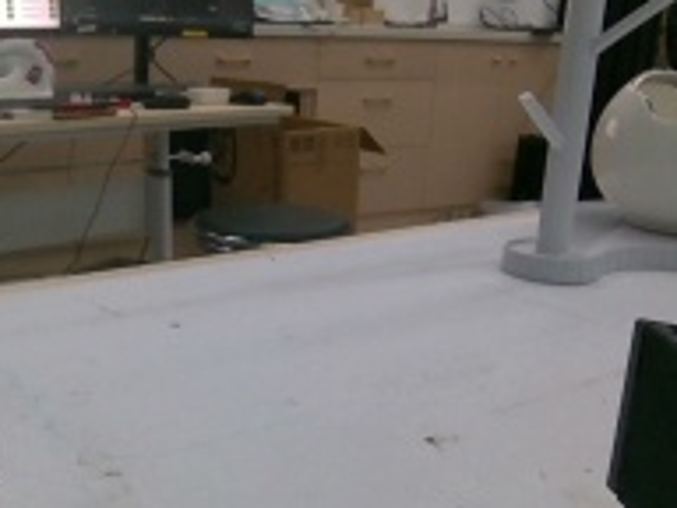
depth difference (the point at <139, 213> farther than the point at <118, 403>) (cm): 176.4
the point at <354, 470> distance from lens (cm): 26.9
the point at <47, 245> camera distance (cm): 194.6
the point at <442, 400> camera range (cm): 33.8
